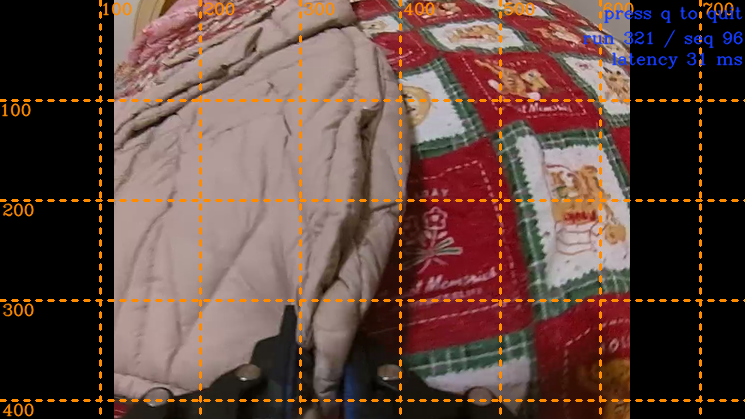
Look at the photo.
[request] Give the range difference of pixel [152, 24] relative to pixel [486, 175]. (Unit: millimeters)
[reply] 862
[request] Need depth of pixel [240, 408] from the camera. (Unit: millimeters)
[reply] 58
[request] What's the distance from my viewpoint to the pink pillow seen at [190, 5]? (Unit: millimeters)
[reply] 1065
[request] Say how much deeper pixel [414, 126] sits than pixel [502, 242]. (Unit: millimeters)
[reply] 62
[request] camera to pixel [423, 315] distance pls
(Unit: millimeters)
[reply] 130
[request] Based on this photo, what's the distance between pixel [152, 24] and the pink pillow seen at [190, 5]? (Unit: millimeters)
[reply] 227
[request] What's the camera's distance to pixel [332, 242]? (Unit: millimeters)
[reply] 109
